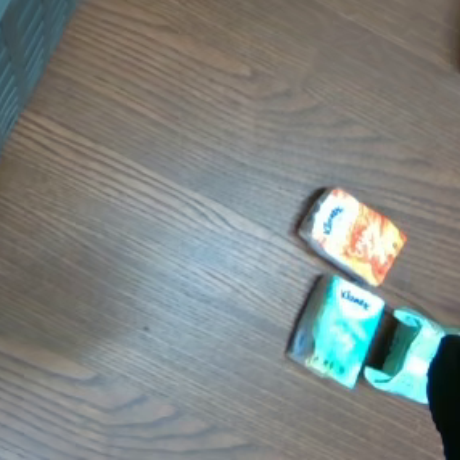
Question: How much jaw opening does the snack bag at (356, 237) require in centimeters?
Answer: 5.1 cm.

Question: Along its longest axis, how long is the snack bag at (356, 237) in centimeters?
Answer: 7.6 cm.

Question: How far away from the viewer does the snack bag at (356, 237) sit in centimeters?
Answer: 42.2 cm.

